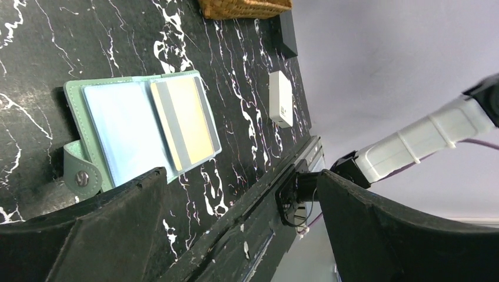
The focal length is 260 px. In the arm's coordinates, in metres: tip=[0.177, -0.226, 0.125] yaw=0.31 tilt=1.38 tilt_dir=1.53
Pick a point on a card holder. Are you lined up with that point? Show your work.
Card holder: at (87, 177)
Where the gripper would land if it went straight down: (117, 185)
Gap right in the image: about -0.045 m
Gap up in the image: about -0.003 m
Image right, in the arm's axes = (cos(yaw), sin(yaw)) = (cos(0.31), sin(0.31)) = (0.952, 0.305)
Image up, in the arm's axes = (-sin(yaw), cos(yaw)) = (-0.305, 0.952)
Move = gap right * image right + gap up * image up = -0.045 * (0.952, 0.305) + (-0.003) * (-0.305, 0.952) = (-0.042, -0.017) m
Goal = tip + move = (0.177, -0.226) + (-0.042, -0.017) = (0.135, -0.243) m
Distance to move = sqrt((-0.042)^2 + (-0.017)^2) = 0.045 m
Lined up (within 0.02 m)? 0.045 >= 0.02, so no
